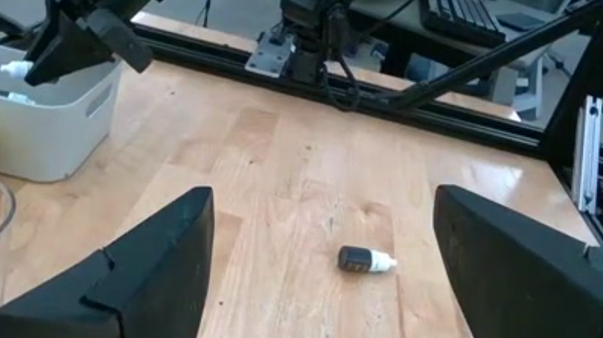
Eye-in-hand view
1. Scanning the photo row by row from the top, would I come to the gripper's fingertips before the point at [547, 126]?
No.
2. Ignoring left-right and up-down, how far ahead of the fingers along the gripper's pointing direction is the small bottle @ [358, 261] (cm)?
About 25 cm along the axis.
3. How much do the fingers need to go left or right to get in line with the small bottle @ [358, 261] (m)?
My estimate is 0.06 m right.
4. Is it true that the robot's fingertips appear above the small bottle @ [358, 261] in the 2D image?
Yes.
